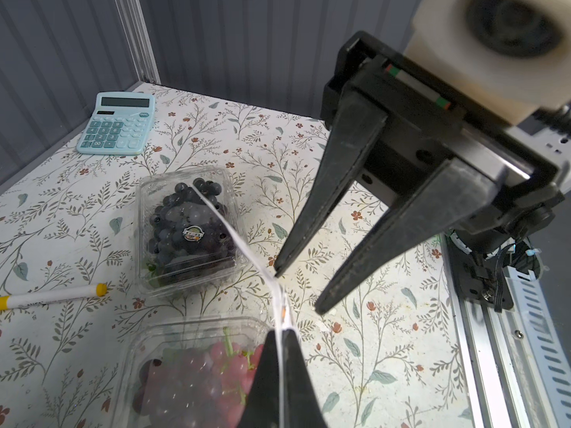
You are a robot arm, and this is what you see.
[request] Which way does the blue calculator need to move relative to the camera to reach the blueberry box at pixel (x=187, y=252), farther or closer?
1: farther
2: closer
[reply] 2
[request] Is the width of the blue calculator larger than 6 cm?
1: No
2: Yes
[reply] 2
[request] Image-space vertical direction of the blue calculator relative to the blueberry box at pixel (x=187, y=252): up or down?
1: down
2: up
[reply] 2
[request] which way should the blue calculator move sideways to be horizontally centered in the image? select one please.
1: left
2: right
[reply] 2
[request] Considering only horizontal position, should the blueberry box at pixel (x=187, y=252) be moved right or left to be centred in the frame?
1: right
2: left
[reply] 1
